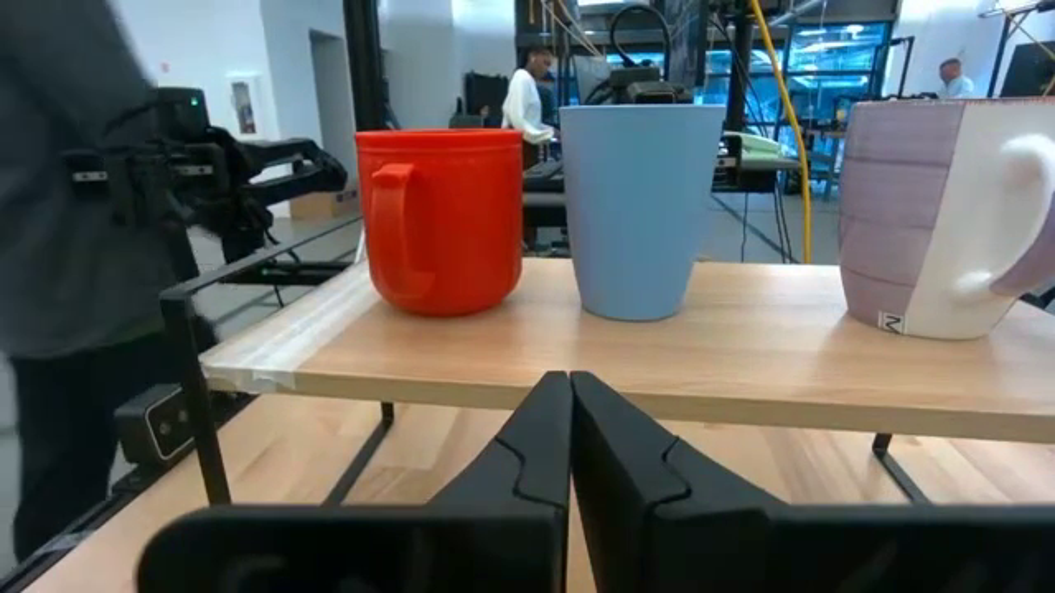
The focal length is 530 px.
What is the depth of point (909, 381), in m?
0.206
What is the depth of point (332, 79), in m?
5.063
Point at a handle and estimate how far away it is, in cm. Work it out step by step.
Location: (404, 282)
Edges: (383, 166), (405, 296)
Size in the image = sqrt((405 - 383)^2 + (296 - 166)^2) = 132 px
True size ≈ 6.4 cm
Distance = focal length * true size / size in the image = 530 * 6.4 / 132 = 25.7 cm
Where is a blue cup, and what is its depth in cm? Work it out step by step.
Location: (638, 147)
Edges: (642, 106), (642, 320)
Size in the image = 320 - 106 = 214 px
True size ≈ 10.1 cm
Distance = focal length * true size / size in the image = 530 * 10.1 / 214 = 25.0 cm
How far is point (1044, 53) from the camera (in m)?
3.363
